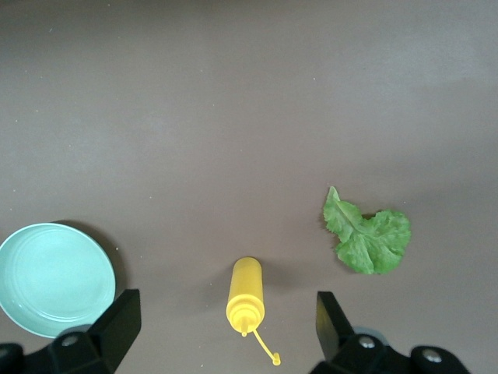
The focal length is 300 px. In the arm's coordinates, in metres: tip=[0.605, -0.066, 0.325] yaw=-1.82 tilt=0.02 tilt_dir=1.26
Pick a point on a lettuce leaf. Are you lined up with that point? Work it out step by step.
Lettuce leaf: at (372, 245)
Going straight down, the gripper lands at: (245, 201)
Offset right in the image ≈ 0.205 m
Offset up in the image ≈ -0.074 m
Image right, in the arm's axes = (cos(yaw), sin(yaw)) = (cos(-1.82), sin(-1.82)) = (-0.247, -0.969)
Image up, in the arm's axes = (-sin(yaw), cos(yaw)) = (0.969, -0.247)
Move = offset right × image right + offset up × image up = 0.205 × (-0.247, -0.969) + (-0.074) × (0.969, -0.247) = (-0.122, -0.180) m
New position = tip + move = (0.605, -0.066) + (-0.122, -0.180) = (0.483, -0.246) m
Length of the move = √((-0.122)² + (-0.180)²) = 0.217 m
Lined up (within 0.02 m)? 0.217 ≥ 0.02, so no
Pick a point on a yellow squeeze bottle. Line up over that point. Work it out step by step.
Yellow squeeze bottle: at (244, 307)
Going straight down, the gripper lands at: (245, 201)
Offset right in the image ≈ 0.000 m
Offset up in the image ≈ -0.106 m
Image right, in the arm's axes = (cos(yaw), sin(yaw)) = (cos(-1.82), sin(-1.82)) = (-0.247, -0.969)
Image up, in the arm's axes = (-sin(yaw), cos(yaw)) = (0.969, -0.247)
Move = offset right × image right + offset up × image up = 0.000 × (-0.247, -0.969) + (-0.106) × (0.969, -0.247) = (-0.103, 0.026) m
New position = tip + move = (0.605, -0.066) + (-0.103, 0.026) = (0.502, -0.040) m
Length of the move = √((-0.103)² + 0.026²) = 0.106 m
Lined up before moving (within 0.02 m)? 0.106 ≥ 0.02, so no
